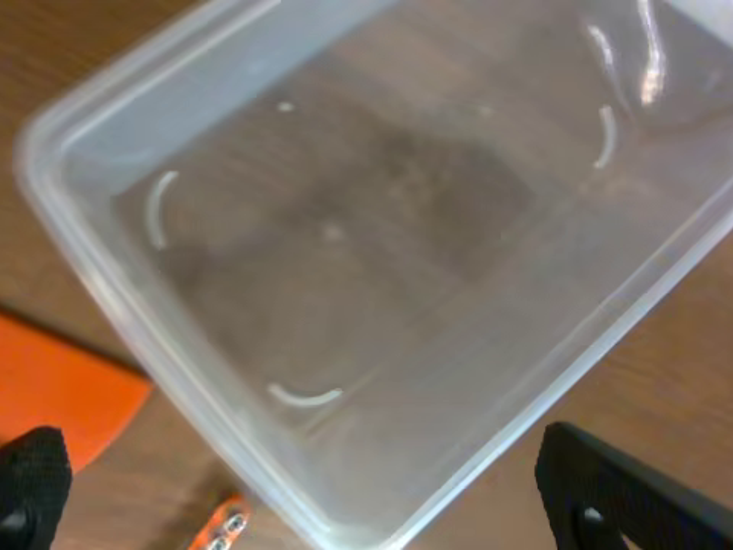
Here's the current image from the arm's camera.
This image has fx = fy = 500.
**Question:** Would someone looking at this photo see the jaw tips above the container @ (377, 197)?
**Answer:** no

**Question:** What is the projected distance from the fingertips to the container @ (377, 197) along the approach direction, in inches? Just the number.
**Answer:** 7.9

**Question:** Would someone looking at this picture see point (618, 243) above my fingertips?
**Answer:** yes

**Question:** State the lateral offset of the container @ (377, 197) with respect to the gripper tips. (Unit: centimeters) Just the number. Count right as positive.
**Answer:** 4.0

